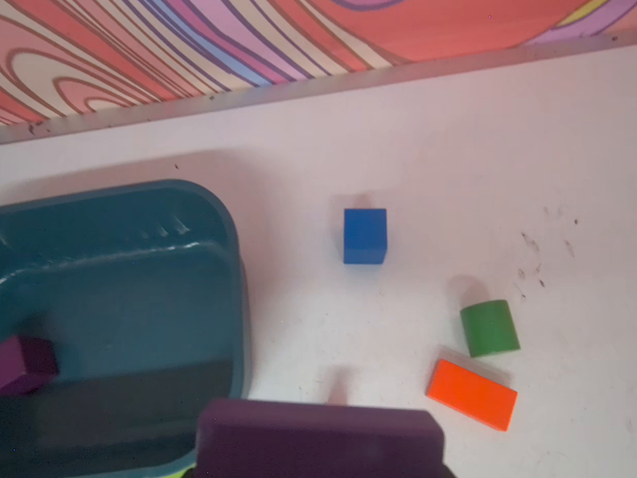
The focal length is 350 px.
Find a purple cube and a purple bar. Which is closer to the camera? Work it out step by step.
Purple cube: pixel (19, 362), depth ~ 24.2 cm
Purple bar: pixel (307, 473), depth ~ 8.6 cm
Depths: 8.6 < 24.2
Answer: purple bar
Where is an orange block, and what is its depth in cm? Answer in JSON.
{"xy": [461, 389], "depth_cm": 22.6}
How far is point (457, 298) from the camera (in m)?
0.255
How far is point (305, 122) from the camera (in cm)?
30.9
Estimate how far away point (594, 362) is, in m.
0.235
